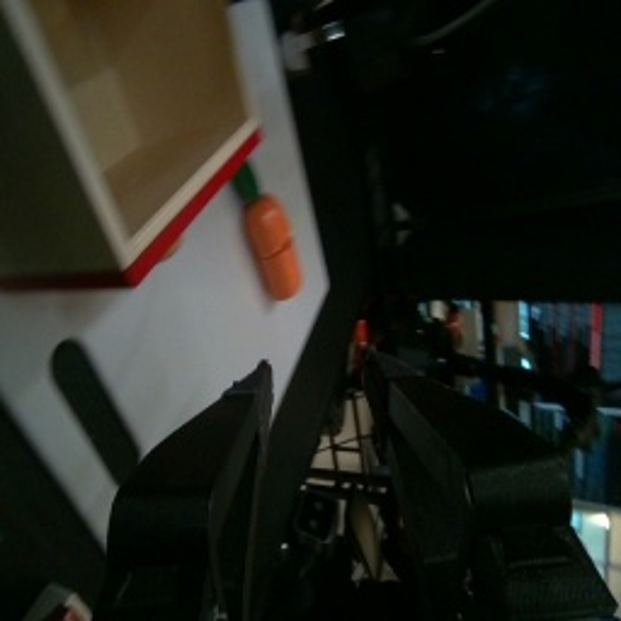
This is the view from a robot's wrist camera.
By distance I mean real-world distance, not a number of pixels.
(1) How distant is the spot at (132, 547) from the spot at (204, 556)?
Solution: about 1.3 centimeters
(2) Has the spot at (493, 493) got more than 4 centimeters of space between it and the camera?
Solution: yes
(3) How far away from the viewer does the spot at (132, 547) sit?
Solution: about 6.8 centimeters
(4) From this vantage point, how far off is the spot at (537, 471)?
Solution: about 7.2 centimeters
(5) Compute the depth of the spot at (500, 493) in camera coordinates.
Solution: about 7.1 centimeters
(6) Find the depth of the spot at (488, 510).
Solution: about 7.1 centimeters
